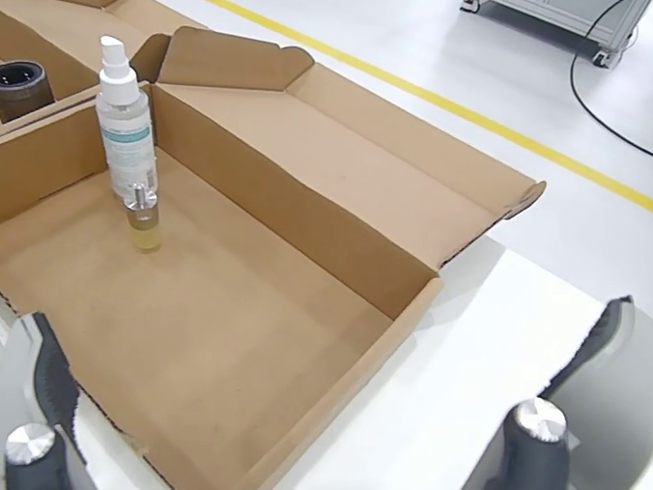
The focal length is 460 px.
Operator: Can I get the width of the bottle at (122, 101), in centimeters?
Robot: 3.9 centimeters.
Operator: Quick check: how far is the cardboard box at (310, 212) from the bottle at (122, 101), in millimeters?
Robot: 168 millimeters.
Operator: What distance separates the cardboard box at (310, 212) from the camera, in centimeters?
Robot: 38.2 centimeters.
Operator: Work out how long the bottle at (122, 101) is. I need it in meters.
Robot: 0.162 meters.
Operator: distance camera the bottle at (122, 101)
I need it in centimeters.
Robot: 34.9 centimeters.
